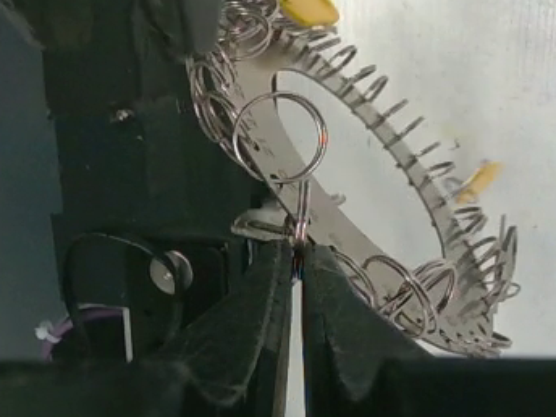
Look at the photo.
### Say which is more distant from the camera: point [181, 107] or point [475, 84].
Point [181, 107].

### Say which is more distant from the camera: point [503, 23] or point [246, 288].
Point [503, 23].

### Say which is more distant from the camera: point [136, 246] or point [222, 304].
Point [136, 246].

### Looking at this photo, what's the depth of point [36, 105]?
0.430 meters.

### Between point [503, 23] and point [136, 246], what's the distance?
0.266 meters.

